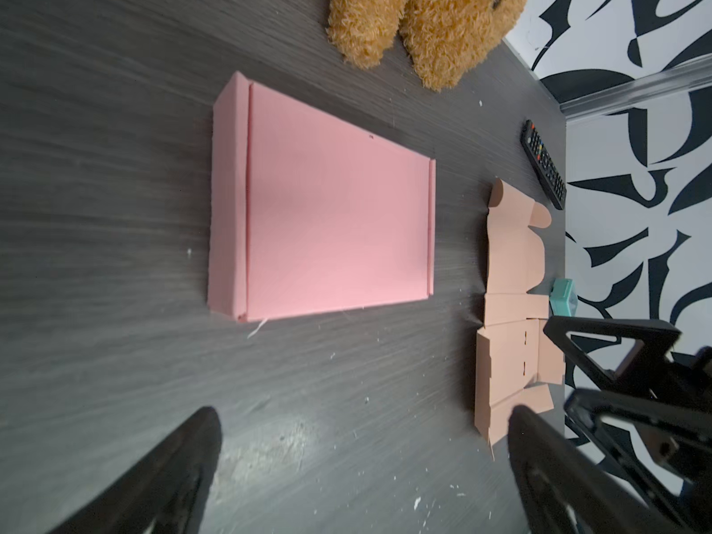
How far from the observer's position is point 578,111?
641 mm

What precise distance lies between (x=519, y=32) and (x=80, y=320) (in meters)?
0.612

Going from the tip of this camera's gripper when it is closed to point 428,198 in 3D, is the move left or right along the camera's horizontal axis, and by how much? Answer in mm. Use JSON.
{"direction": "right", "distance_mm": 55}

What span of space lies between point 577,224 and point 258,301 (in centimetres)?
76.9

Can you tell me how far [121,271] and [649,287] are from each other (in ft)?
2.695

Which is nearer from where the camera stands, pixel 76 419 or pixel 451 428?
pixel 76 419

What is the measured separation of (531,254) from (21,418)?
0.549 m

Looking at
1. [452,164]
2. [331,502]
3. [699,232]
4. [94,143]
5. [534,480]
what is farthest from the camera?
[699,232]

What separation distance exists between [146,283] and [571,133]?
0.850 meters

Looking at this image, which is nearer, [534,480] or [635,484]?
[534,480]

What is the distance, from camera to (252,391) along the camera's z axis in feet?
0.601

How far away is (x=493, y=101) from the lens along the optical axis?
15.41 inches

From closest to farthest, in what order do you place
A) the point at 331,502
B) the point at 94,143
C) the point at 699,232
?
the point at 94,143 < the point at 331,502 < the point at 699,232

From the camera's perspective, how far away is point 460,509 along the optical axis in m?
0.352

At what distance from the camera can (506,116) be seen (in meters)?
0.420

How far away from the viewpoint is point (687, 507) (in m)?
0.141

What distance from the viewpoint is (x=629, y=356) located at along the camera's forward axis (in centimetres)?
21.9

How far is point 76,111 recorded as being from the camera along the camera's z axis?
127 millimetres

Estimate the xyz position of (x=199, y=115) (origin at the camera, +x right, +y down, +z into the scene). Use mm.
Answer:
(-83, -76, 157)

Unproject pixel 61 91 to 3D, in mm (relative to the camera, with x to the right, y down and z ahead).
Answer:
(-123, -68, 124)

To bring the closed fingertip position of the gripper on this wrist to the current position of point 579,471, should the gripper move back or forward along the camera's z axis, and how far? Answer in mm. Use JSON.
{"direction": "back", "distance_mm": 29}

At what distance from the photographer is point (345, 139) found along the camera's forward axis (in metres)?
0.170

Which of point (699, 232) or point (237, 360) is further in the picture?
point (699, 232)

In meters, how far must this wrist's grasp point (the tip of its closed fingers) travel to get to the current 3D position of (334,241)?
0.095

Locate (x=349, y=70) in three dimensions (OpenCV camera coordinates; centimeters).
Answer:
(-0.5, -14.2, 22.5)

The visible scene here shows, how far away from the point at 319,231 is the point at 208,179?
0.066 metres

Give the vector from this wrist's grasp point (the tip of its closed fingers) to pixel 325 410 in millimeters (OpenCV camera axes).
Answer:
(-22, 49, 124)
